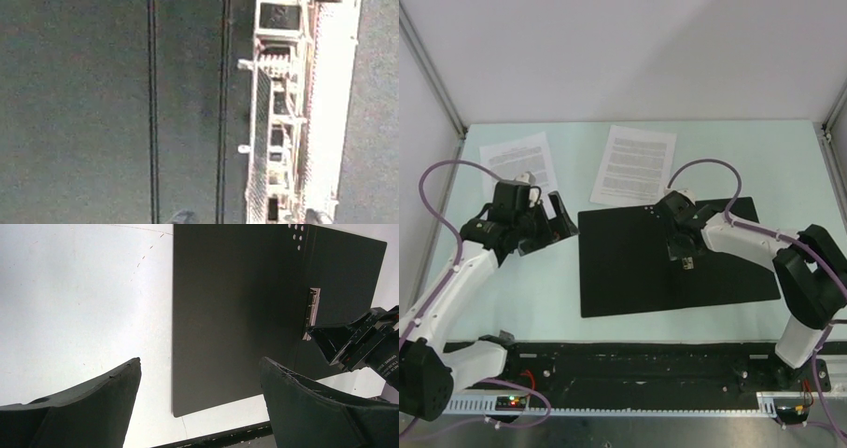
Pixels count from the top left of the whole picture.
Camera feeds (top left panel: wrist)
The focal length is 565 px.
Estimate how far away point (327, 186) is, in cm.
17.3
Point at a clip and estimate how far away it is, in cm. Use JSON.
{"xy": [302, 75], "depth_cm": 16.0}
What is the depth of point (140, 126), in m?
0.167
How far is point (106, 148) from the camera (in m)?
0.169
